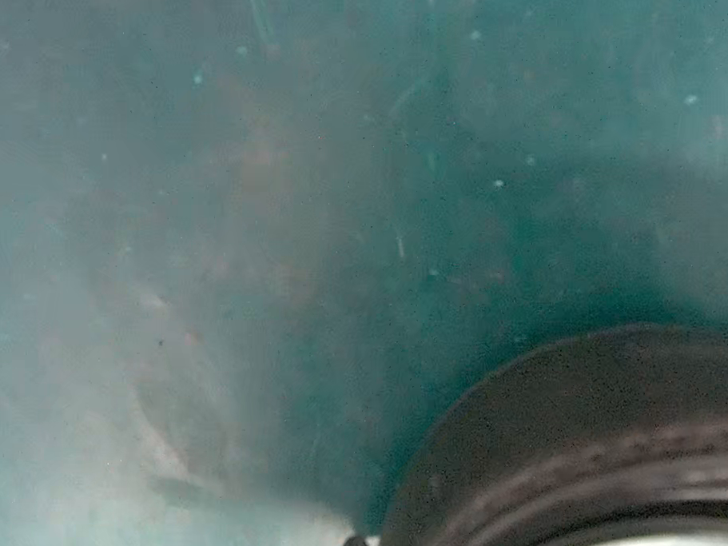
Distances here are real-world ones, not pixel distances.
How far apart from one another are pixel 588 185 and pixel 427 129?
0.085ft

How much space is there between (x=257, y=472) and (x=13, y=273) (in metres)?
0.055

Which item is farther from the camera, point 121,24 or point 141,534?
point 141,534

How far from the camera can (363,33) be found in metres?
0.080

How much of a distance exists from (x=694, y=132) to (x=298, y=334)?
0.225 feet

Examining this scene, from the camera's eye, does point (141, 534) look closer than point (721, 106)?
No

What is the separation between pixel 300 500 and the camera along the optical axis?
101 mm

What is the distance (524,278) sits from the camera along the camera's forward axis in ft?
0.280

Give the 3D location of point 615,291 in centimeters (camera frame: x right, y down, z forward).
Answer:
(4.0, 0.3, 8.4)

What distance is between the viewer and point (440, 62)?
0.079m

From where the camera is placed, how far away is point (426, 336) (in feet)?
0.296

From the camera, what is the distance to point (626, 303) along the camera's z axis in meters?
0.084

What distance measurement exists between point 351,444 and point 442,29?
0.218 ft

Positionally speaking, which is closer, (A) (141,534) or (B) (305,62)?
(B) (305,62)

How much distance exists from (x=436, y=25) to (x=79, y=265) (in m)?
0.070

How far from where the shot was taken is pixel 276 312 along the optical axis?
93 mm

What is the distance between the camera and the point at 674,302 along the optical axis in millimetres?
83

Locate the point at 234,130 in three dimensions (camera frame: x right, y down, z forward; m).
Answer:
(-0.020, -0.021, 0.086)

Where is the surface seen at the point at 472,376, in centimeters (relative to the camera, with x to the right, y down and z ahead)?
(1.9, 1.7, 9.1)

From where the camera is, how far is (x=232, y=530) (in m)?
0.105

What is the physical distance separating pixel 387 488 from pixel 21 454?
7.1cm
